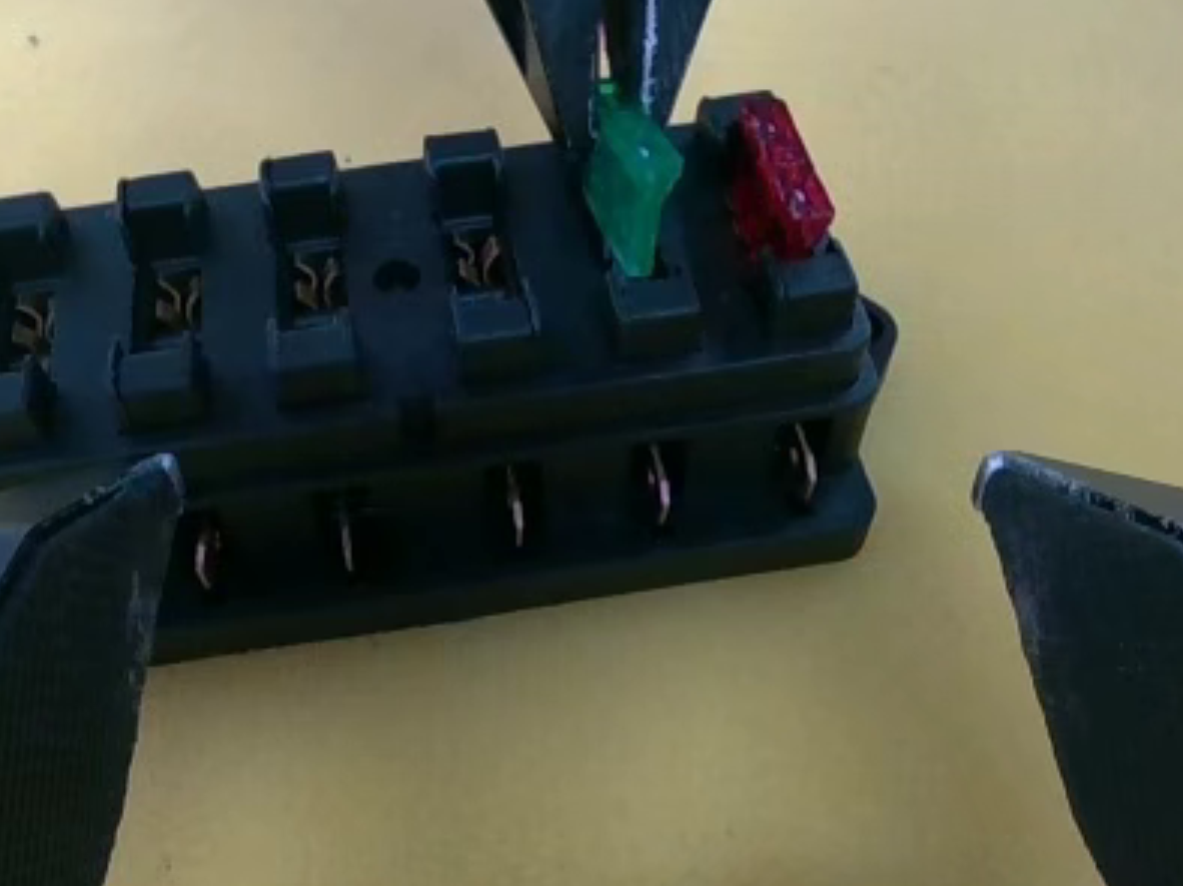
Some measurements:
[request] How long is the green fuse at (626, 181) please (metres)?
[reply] 0.016 metres
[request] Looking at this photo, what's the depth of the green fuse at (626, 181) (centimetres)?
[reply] 10.8 centimetres
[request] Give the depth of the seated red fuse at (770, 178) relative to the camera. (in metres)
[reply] 0.113 metres
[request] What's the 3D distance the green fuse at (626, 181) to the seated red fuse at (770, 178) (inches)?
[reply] 0.6 inches
